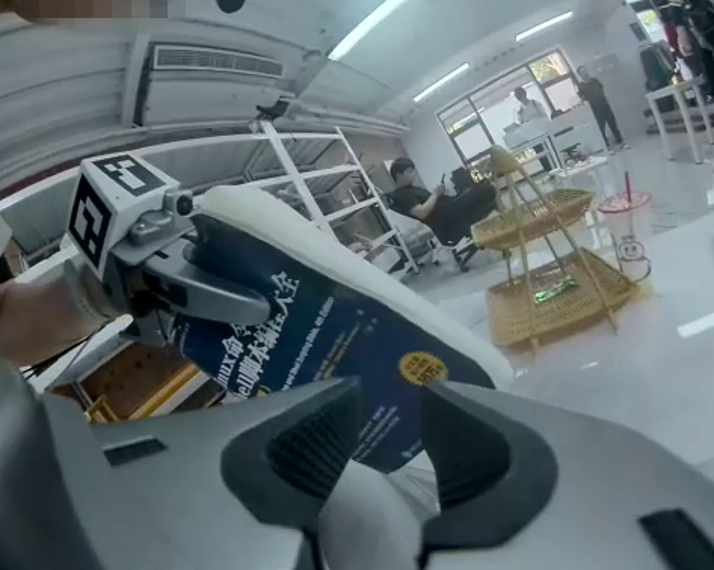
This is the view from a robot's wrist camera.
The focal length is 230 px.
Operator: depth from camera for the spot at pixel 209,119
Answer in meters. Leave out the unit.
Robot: 1.82
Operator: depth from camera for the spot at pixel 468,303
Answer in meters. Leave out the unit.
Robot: 0.61
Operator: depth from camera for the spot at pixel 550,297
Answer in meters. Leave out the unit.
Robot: 0.37
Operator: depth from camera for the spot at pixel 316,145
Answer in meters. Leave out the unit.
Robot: 2.28
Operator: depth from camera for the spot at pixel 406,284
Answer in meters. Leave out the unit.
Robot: 2.59
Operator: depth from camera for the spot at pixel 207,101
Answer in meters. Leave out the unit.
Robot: 1.58
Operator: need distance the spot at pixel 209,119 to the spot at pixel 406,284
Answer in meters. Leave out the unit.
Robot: 2.82
